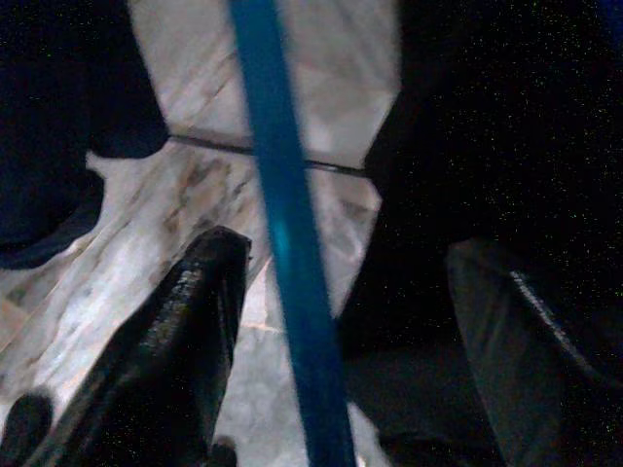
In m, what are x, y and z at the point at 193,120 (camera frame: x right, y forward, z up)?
(-0.247, 0.819, 0.228)

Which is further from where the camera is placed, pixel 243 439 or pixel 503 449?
pixel 243 439

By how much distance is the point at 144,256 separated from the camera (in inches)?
29.36

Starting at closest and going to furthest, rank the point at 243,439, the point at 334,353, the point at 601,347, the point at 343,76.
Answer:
the point at 601,347
the point at 334,353
the point at 243,439
the point at 343,76

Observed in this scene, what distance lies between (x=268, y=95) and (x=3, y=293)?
0.851 m

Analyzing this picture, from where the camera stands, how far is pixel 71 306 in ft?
2.342

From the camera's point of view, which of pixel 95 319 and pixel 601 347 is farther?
pixel 95 319

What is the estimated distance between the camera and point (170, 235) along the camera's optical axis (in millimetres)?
759

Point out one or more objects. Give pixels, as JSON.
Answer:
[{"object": "blue hanger", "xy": [287, 253]}]

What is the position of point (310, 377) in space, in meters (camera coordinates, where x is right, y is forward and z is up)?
(0.000, 0.077, -0.029)

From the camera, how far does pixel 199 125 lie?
0.818 meters

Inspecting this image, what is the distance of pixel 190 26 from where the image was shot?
859 mm

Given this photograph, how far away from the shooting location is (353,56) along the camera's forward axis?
931 millimetres

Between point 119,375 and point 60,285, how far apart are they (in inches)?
31.54

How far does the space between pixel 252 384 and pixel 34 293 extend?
0.434 metres

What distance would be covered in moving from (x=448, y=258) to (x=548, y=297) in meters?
0.027

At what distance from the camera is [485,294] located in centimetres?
7.8

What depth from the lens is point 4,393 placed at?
0.670 meters
